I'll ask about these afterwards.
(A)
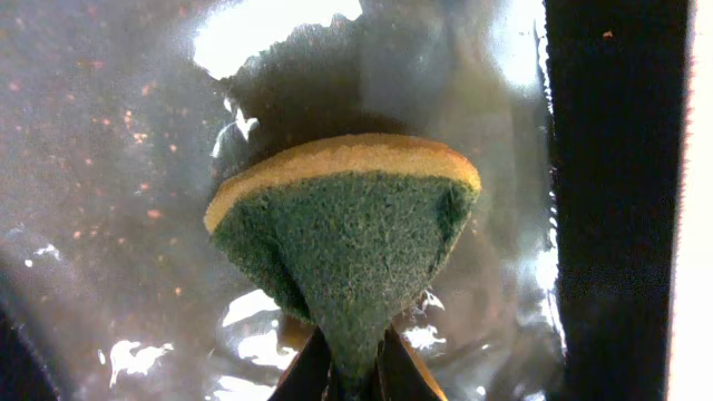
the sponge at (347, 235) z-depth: 7.5 cm
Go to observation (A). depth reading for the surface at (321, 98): 10.2 cm
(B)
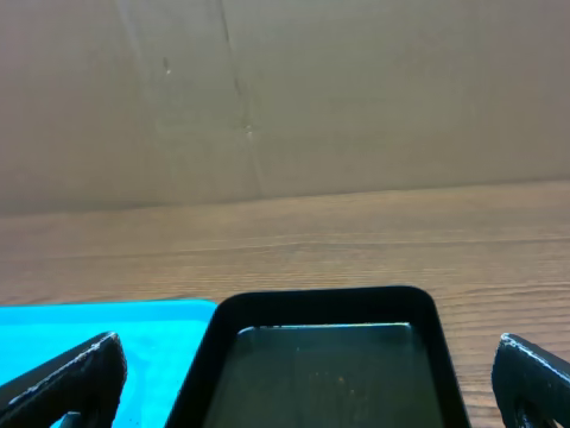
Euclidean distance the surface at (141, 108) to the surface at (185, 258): 26.1 cm
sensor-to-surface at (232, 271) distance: 47.2 cm
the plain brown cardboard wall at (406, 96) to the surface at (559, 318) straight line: 34.4 cm
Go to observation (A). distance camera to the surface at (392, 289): 7.7 cm
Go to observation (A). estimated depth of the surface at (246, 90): 10.0 cm
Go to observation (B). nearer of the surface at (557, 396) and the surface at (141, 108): The surface at (557, 396)
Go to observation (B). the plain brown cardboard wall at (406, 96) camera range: 53.9 cm
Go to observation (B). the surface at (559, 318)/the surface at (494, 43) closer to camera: The surface at (559, 318)
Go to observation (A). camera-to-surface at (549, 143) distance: 11.1 cm
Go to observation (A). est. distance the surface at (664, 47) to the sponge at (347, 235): 7.7 cm
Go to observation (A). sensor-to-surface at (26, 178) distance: 10.1 cm
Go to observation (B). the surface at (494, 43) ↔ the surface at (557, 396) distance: 54.3 cm
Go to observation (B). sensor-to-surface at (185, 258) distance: 51.6 cm
